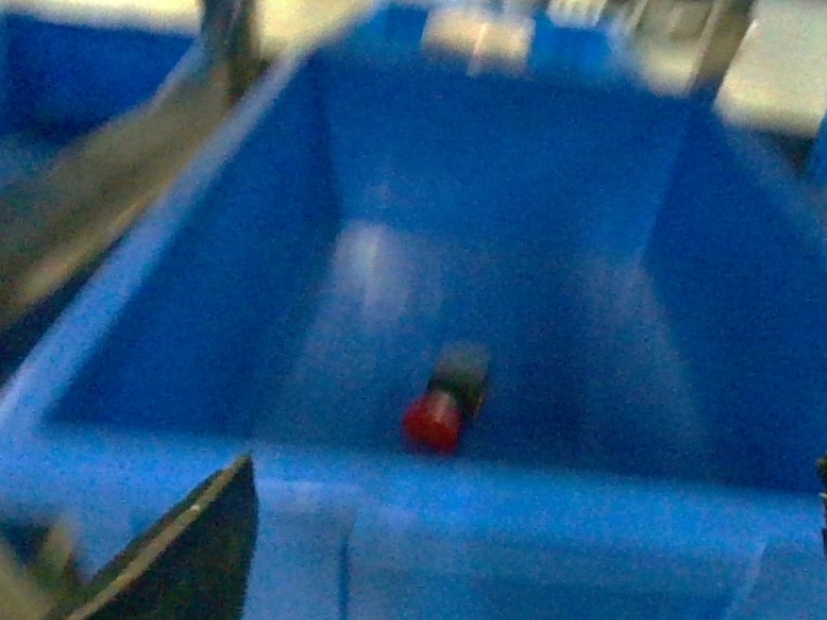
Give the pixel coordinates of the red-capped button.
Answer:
(x=444, y=405)
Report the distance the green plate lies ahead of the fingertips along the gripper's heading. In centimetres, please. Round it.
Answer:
Can't see any green plate.
